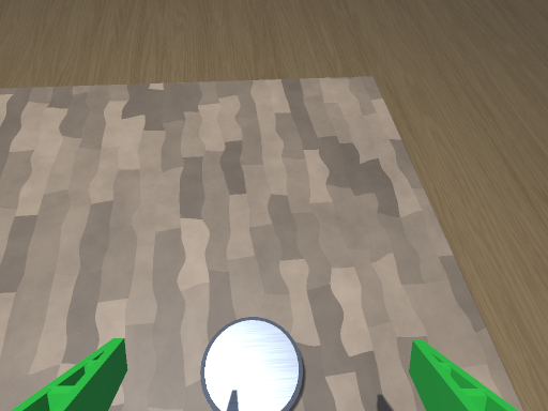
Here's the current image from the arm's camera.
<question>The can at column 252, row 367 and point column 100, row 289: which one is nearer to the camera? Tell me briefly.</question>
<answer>The can at column 252, row 367 is nearer the lens.</answer>
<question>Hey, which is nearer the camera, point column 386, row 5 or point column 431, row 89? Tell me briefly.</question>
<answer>Should be point column 431, row 89.</answer>
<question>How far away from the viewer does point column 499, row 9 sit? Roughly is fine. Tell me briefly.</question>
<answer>Its depth is about 2.1 meters.</answer>
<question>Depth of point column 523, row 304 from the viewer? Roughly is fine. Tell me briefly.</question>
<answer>Somewhere near 1.1 meters.</answer>
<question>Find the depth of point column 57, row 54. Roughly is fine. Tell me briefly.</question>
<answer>Looks like 1.6 meters.</answer>
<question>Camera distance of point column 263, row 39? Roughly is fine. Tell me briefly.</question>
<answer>About 1.8 meters.</answer>
